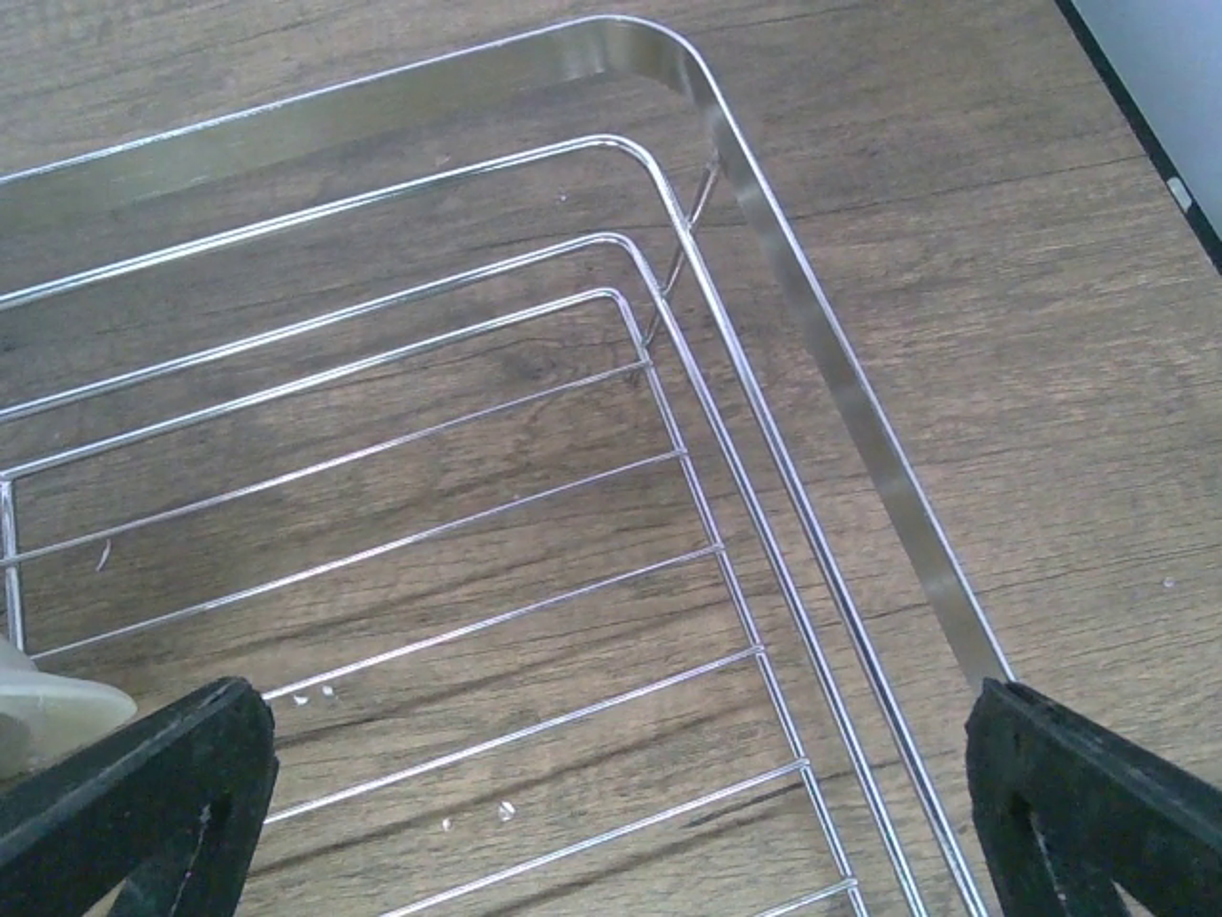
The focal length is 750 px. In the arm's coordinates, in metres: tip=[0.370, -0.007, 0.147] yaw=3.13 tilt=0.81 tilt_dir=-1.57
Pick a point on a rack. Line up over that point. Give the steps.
Rack: at (841, 402)
Going straight down, the gripper lands at: (626, 740)
Offset right in the image ≈ 0.041 m
Offset up in the image ≈ 0.058 m
Image right, in the arm's axes = (cos(yaw), sin(yaw)) = (cos(3.13), sin(3.13)) = (-1.000, 0.012)
Image up, in the arm's axes = (-sin(yaw), cos(yaw)) = (-0.012, -1.000)
Move = offset right × image right + offset up × image up = 0.041 × (-1.000, 0.012) + 0.058 × (-0.012, -1.000) = (-0.042, -0.058) m
New position = tip + move = (0.370, -0.007) + (-0.042, -0.058) = (0.328, -0.065) m
Distance to move = √((-0.042)² + (-0.058)²) = 0.072 m
Lined up to begin with (within 0.02 m)? 0.072 ≥ 0.02, so no
